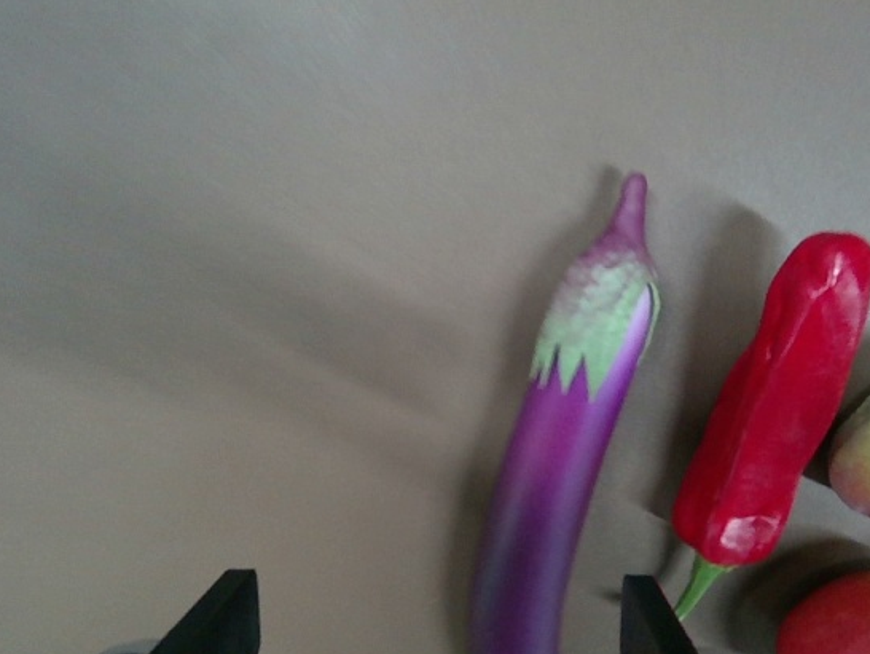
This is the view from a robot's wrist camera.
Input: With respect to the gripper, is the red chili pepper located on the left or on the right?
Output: right
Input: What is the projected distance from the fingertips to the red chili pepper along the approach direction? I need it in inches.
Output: 2.3
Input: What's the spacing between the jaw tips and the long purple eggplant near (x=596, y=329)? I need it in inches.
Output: 4.1
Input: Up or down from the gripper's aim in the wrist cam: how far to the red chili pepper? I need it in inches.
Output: up 2.0
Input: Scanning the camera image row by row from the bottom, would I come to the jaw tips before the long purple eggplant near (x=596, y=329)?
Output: yes
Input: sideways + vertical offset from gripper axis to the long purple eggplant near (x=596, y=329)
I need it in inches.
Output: right 2.0; up 2.9
